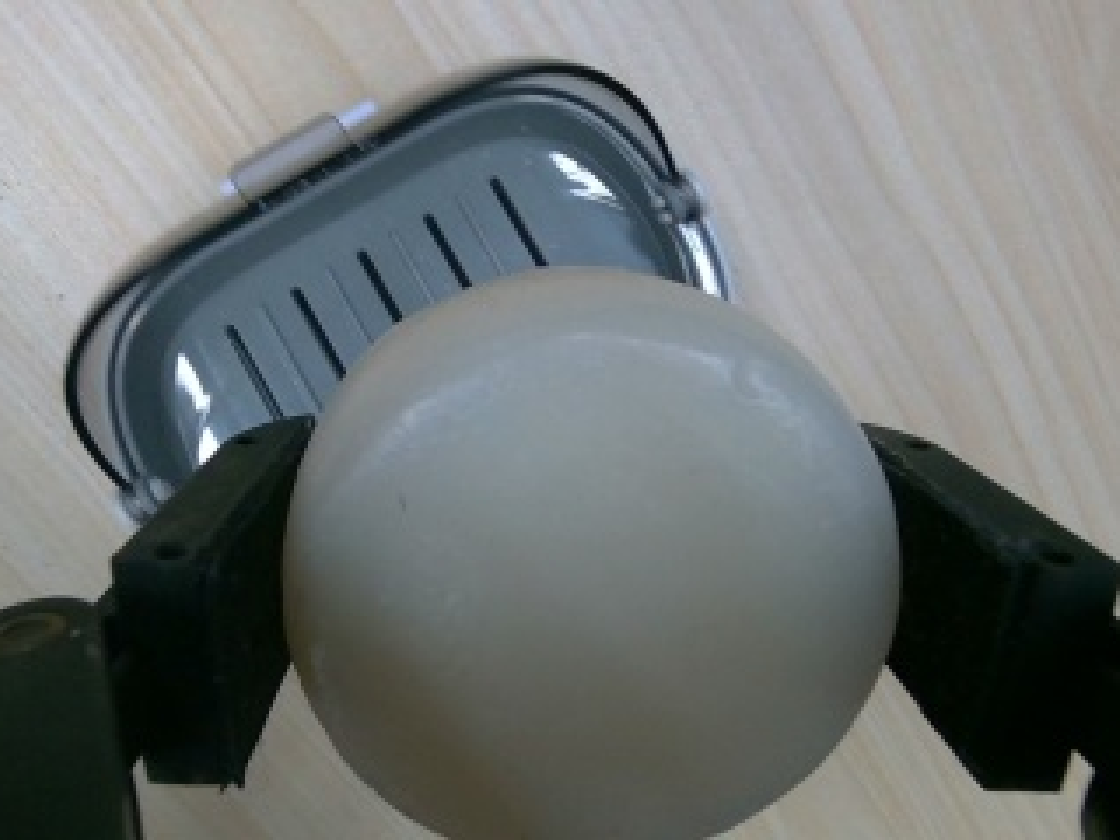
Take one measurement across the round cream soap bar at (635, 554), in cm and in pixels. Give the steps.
Real span ≈ 6.2 cm
Opposite edges: (288, 554), (897, 554)
Span in pixels = 897 - 288 = 609 px
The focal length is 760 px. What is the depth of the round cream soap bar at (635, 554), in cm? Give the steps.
Depth = focal length * real span / span in pixels = 760 * 6.2 / 609 = 7.7 cm
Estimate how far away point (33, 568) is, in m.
0.196
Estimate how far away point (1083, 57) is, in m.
0.203
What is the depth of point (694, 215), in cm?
19.2
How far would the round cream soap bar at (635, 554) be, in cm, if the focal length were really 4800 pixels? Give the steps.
Depth = focal length * real span / span in pixels = 4800 * 6.2 / 609 = 48.9 cm
